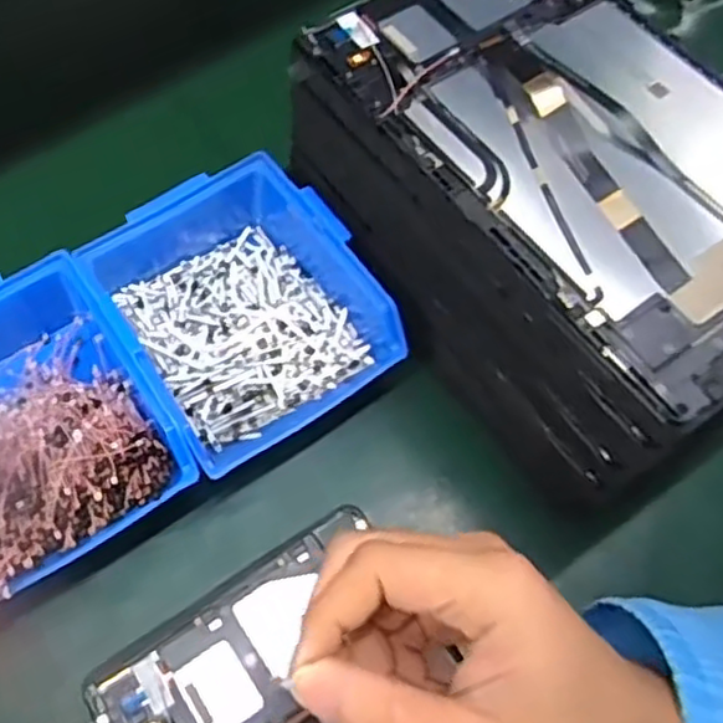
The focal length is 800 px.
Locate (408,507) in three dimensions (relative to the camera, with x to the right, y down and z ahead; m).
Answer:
(0.018, 0.074, 0.428)

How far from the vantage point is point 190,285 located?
45.1 centimetres

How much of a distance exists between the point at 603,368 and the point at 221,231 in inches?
9.37

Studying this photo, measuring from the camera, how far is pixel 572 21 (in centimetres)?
41.1

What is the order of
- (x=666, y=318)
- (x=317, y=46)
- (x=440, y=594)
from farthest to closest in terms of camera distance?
1. (x=317, y=46)
2. (x=666, y=318)
3. (x=440, y=594)

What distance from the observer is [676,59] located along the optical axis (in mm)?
400

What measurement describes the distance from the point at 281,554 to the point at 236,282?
155 millimetres

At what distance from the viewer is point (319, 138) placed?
41.9 centimetres

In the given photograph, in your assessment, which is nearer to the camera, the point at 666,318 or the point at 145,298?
the point at 666,318

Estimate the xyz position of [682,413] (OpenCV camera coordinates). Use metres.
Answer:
(0.112, 0.018, 0.321)

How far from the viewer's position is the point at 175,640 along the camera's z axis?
0.363 m

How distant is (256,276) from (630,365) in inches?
8.26

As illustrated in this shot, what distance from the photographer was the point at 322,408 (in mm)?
418

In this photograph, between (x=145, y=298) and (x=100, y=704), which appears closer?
(x=100, y=704)

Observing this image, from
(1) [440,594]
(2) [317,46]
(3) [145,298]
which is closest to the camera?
(1) [440,594]

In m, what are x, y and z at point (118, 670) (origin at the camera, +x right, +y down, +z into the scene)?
(-0.112, 0.137, 0.353)

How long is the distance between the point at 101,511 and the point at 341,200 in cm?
20.7

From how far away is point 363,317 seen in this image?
17.25 inches

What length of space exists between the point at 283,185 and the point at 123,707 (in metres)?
0.266

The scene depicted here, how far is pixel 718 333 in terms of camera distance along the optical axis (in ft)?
1.106

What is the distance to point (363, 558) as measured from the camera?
286 mm

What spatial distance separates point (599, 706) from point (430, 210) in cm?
20.2

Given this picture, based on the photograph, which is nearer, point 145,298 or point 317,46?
point 317,46
